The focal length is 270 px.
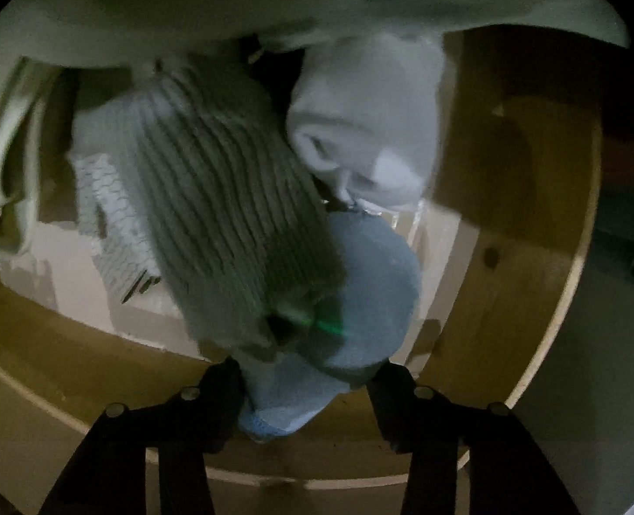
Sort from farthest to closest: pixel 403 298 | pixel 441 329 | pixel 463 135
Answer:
pixel 441 329 → pixel 463 135 → pixel 403 298

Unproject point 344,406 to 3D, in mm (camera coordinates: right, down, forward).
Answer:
(15, 76, 123)

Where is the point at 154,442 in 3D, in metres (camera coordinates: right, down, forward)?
(-0.046, 0.052, 0.052)

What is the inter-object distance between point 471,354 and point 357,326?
0.079 m

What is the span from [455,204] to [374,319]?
8.0cm

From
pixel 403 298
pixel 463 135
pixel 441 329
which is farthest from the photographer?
pixel 441 329

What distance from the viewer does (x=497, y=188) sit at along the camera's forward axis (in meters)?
0.118

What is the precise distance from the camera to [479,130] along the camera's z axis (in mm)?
111

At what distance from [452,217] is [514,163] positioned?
0.048 metres

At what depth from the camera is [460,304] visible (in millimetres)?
134

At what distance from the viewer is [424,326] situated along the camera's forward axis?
14.0 cm

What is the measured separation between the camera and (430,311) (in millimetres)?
137

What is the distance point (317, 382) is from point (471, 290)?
9.6 cm

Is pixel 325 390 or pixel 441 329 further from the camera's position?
pixel 441 329

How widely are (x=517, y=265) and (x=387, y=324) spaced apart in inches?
2.86

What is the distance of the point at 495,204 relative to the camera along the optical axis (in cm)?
11.9

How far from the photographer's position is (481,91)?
105mm

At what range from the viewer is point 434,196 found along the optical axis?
119 mm

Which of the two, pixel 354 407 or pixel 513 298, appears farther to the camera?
pixel 354 407

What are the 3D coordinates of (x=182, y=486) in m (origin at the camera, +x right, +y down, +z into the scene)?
(-0.030, 0.050, 0.038)

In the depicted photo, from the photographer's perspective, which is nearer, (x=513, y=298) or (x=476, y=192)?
(x=513, y=298)

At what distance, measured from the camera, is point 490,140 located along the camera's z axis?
113 millimetres

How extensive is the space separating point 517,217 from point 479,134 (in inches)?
1.87
